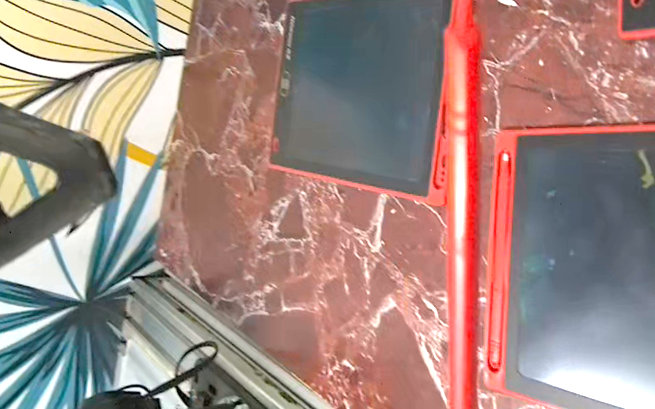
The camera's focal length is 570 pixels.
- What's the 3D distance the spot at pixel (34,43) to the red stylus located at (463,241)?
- 0.708 m.
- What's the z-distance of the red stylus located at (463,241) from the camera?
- 0.075 m.
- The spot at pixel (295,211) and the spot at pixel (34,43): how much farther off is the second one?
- 0.174 m.
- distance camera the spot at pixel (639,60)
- 0.262 m.
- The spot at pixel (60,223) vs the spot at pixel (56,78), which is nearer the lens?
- The spot at pixel (60,223).
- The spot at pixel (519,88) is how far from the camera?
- 0.323 m.
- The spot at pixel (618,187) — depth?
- 0.267 m.
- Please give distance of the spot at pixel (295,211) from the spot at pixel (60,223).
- 0.335 m.
